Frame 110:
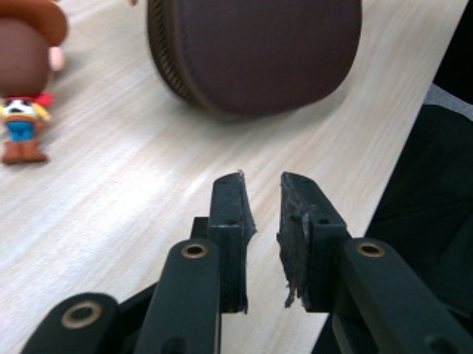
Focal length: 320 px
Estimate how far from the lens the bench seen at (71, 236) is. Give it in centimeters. 12.2
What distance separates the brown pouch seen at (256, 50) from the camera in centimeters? 14.2
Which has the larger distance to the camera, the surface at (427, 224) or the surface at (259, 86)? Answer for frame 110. surface at (427, 224)
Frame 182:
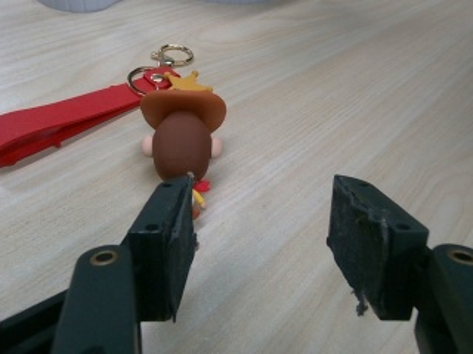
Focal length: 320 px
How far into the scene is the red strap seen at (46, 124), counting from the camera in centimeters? 14.4
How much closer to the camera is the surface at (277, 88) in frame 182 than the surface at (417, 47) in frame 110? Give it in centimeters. 4.5
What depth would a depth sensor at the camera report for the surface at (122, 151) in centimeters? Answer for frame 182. 15.7
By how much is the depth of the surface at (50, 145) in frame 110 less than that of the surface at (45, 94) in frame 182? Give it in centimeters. 3.3
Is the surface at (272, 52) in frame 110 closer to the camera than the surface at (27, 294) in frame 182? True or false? false
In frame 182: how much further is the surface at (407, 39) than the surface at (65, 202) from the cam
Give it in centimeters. 17.5
